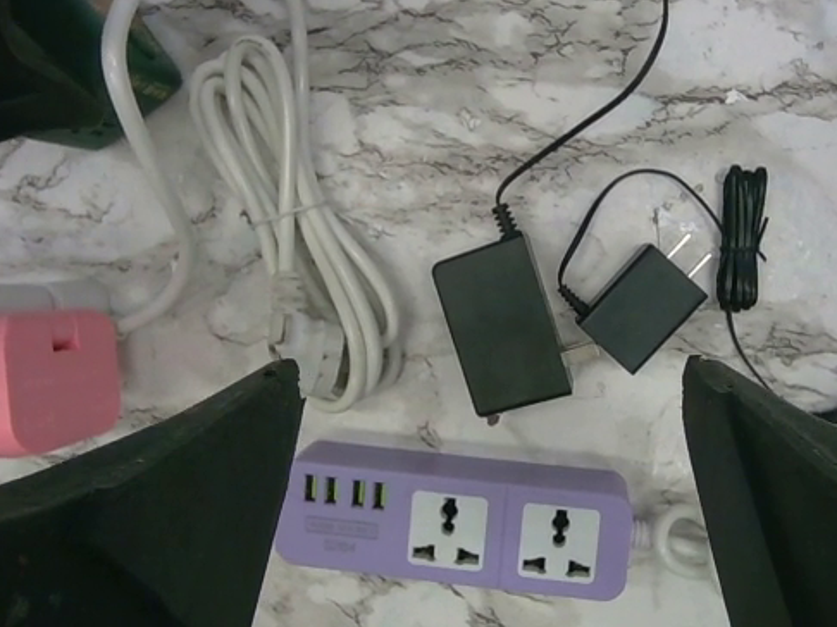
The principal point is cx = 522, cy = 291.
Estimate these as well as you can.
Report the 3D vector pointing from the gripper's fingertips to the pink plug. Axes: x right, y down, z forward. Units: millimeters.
(-184, 18, 116)
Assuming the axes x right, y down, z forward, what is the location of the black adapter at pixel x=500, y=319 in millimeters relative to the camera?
(-9, 12, 292)
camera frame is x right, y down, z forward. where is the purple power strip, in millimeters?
(-7, 104, 298)
